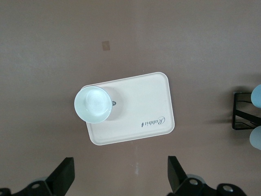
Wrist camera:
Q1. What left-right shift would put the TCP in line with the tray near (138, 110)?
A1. Looks like 34mm right.

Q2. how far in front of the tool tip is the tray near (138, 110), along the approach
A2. 390mm in the pointing direction.

